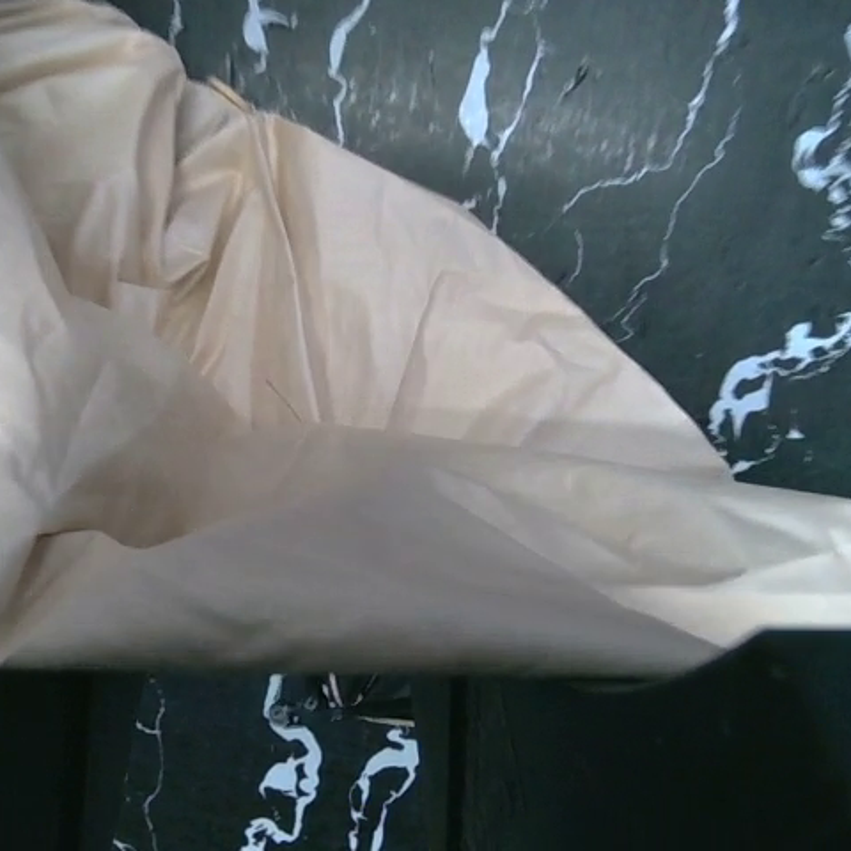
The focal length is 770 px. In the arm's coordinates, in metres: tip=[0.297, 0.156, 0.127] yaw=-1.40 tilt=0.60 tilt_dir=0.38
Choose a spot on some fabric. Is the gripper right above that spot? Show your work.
Fabric: at (234, 429)
Spot straight below the gripper: (328, 409)
Gap right in the image ≈ -0.026 m
Gap up in the image ≈ -0.004 m
Image right, in the arm's axes = (cos(yaw), sin(yaw)) = (cos(-1.40), sin(-1.40)) = (0.170, -0.985)
Image up, in the arm's axes = (-sin(yaw), cos(yaw)) = (0.985, 0.170)
Move = gap right · image right + gap up · image up = -0.026 · (0.170, -0.985) + (-0.004) · (0.985, 0.170) = (-0.008, 0.025) m
Goal = tip + move = (0.297, 0.156) + (-0.008, 0.025) = (0.289, 0.181) m
Distance to move = √((-0.008)² + 0.025²) = 0.026 m
Lined up (within 0.02 m)? 0.026 ≥ 0.02, so no
